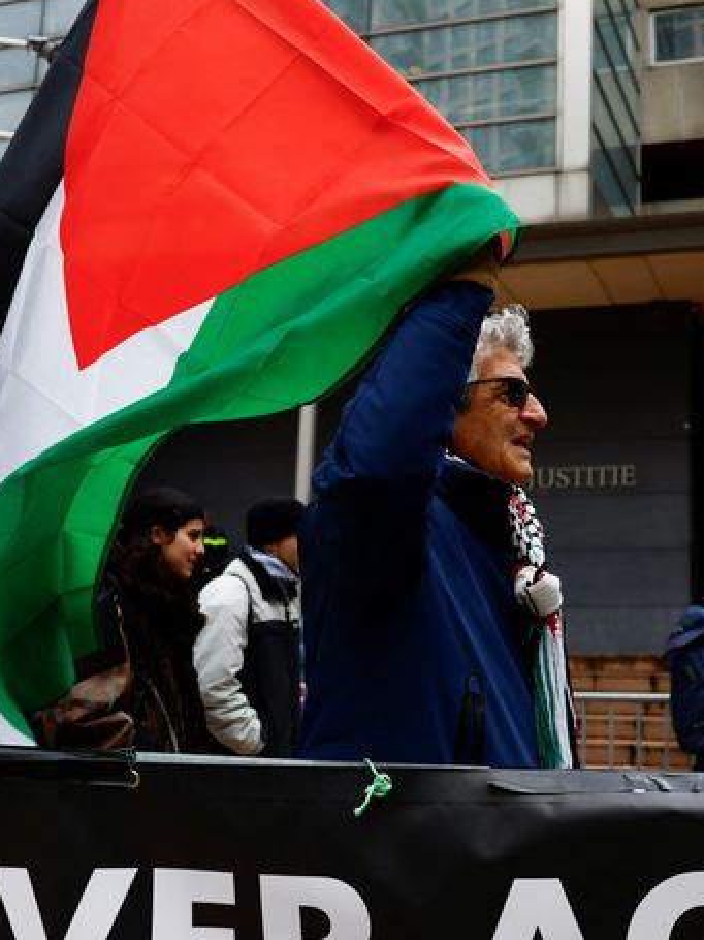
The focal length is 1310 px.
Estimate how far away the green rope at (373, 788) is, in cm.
169.6
